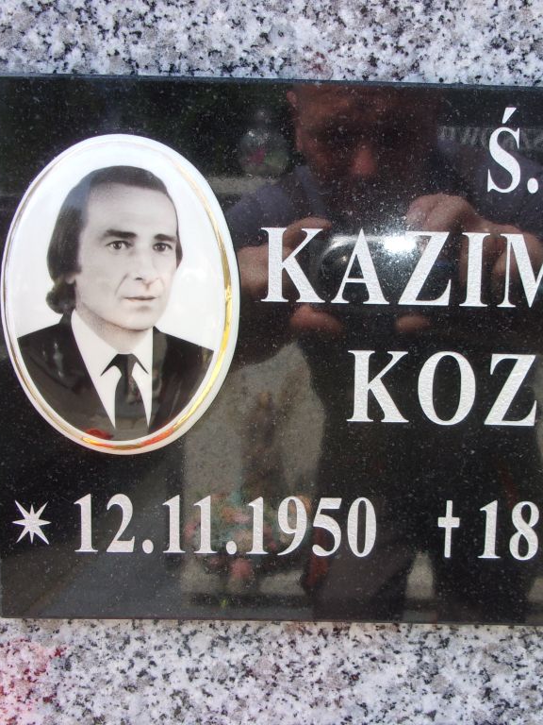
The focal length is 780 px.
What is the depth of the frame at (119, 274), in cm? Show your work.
Opposite edges: (119, 134), (119, 454)
True size ≈ 11.5 cm
Size in the image = 454 − 134 = 320 px
Depth = focal length × true size / size in the image = 780 × 11.5 / 320 = 28.0 cm
